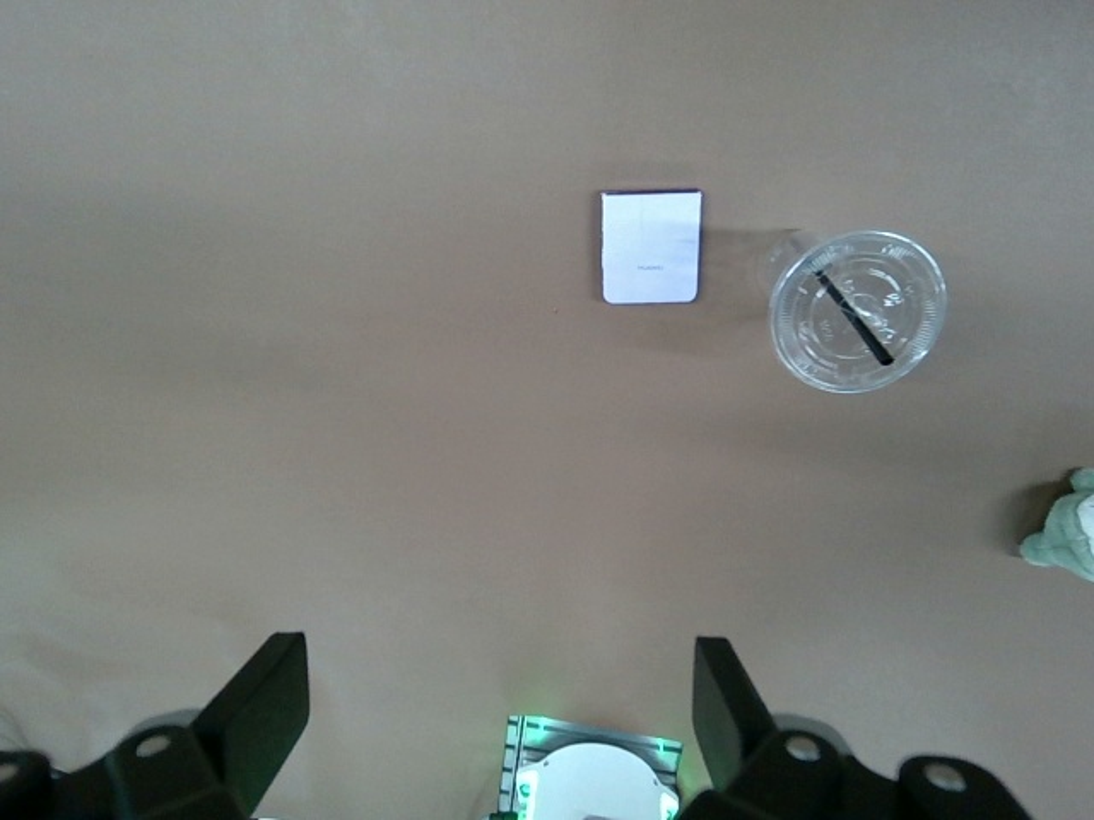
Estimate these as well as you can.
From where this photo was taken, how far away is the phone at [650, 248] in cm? roughly 51.0 cm
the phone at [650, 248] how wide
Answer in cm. roughly 7.7 cm
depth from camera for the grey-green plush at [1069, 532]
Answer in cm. roughly 52.8 cm
